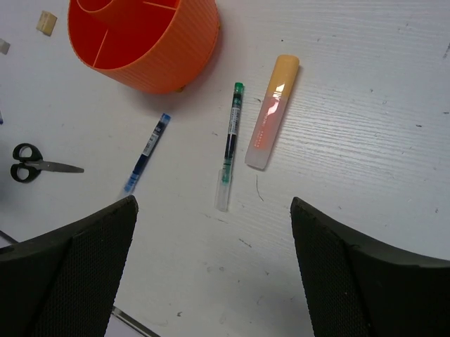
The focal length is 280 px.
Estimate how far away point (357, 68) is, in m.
0.263
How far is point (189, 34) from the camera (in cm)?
26.1
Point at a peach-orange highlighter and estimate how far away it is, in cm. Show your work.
Position in the image: (283, 75)
Opposite edges: (253, 167), (290, 55)
Span in the image = sqrt((290 - 253)^2 + (167 - 55)^2) = 118 px
Real span ≈ 11.7 cm
Depth = focal length * real span / span in the image = 280 * 11.7 / 118 = 27.8 cm
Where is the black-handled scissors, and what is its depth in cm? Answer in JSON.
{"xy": [33, 163], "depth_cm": 43.6}
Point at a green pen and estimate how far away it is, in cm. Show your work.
Position in the image: (222, 194)
Opposite edges: (220, 210), (238, 83)
Span in the image = sqrt((238 - 220)^2 + (210 - 83)^2) = 128 px
Real span ≈ 14.2 cm
Depth = focal length * real span / span in the image = 280 * 14.2 / 128 = 31.1 cm
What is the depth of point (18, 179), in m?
0.449
